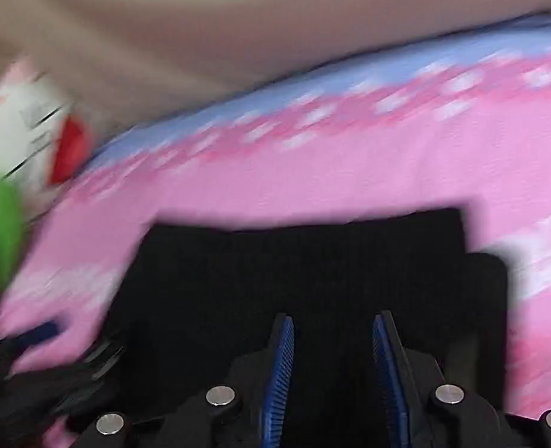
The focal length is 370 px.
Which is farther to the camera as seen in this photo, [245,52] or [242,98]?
[242,98]

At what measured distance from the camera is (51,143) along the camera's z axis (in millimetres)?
761

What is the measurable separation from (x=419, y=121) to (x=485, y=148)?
9.4cm

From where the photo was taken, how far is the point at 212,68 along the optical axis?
0.604 metres

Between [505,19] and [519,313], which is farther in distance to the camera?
[505,19]

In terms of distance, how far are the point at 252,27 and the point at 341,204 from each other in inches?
12.73

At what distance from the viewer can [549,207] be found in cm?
23.0

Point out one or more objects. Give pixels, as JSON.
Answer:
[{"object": "pants", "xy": [318, 275]}]

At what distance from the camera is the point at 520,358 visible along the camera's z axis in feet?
0.565

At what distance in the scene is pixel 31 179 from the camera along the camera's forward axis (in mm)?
744

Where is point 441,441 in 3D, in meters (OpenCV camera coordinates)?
(0.032, 0.044, 0.060)

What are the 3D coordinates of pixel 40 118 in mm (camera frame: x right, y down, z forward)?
(-575, -251, 734)

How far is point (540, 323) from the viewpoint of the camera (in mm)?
179

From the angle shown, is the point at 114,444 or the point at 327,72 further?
the point at 327,72

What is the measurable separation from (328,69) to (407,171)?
12.93 inches

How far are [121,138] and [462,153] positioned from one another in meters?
0.789

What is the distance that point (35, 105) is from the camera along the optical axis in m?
0.728

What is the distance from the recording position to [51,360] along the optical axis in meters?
0.371
